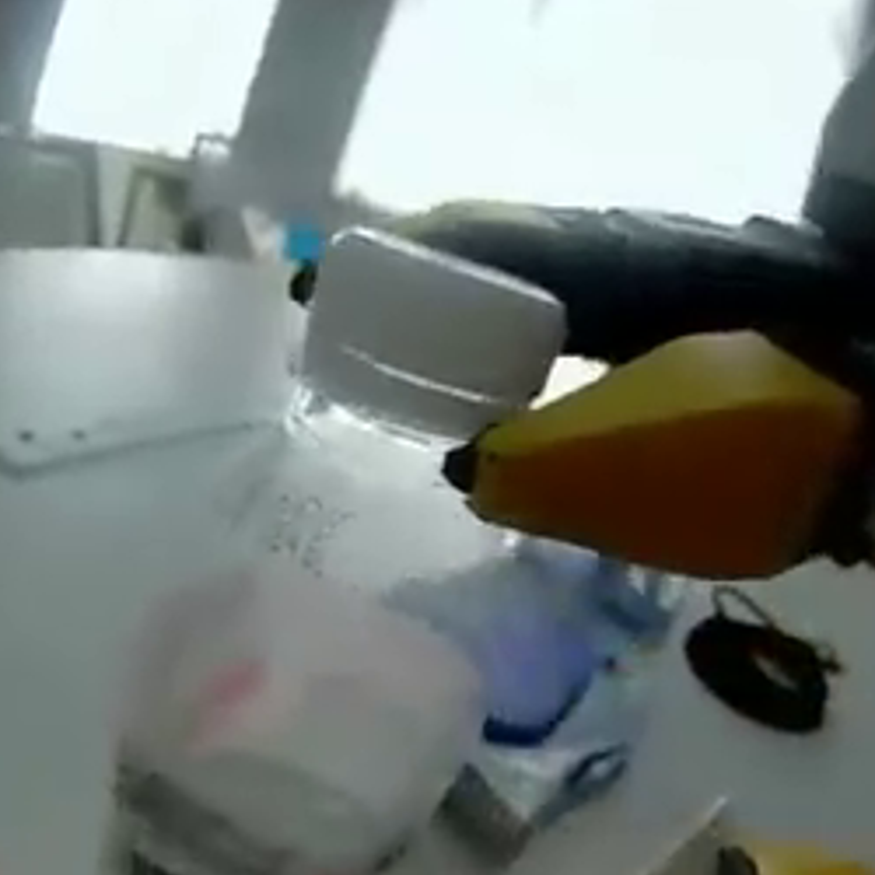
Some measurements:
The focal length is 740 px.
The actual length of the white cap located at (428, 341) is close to 30 mm.
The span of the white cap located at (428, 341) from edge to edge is 20 mm.
